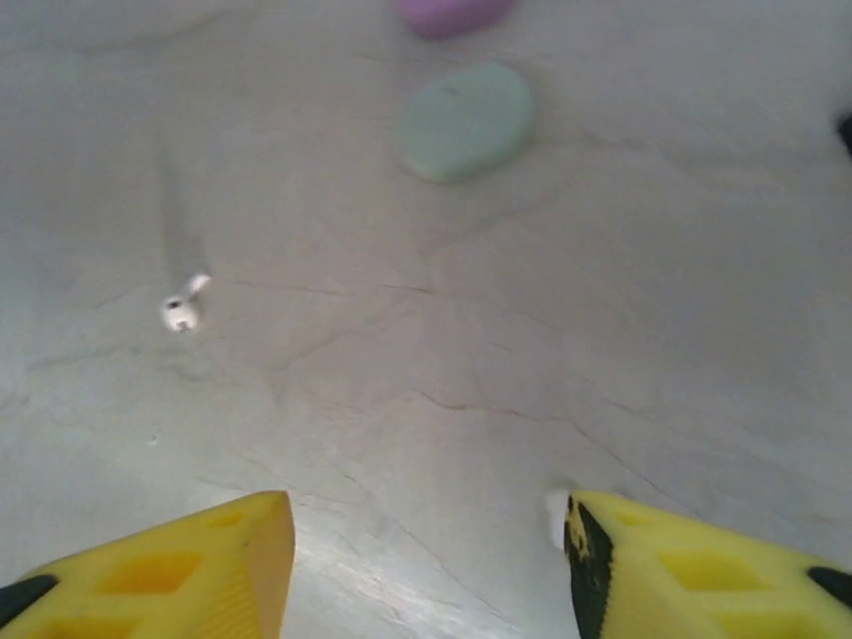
whats the distance gripper tips -> the white earbud seen at (x=179, y=312)
20.3 centimeters
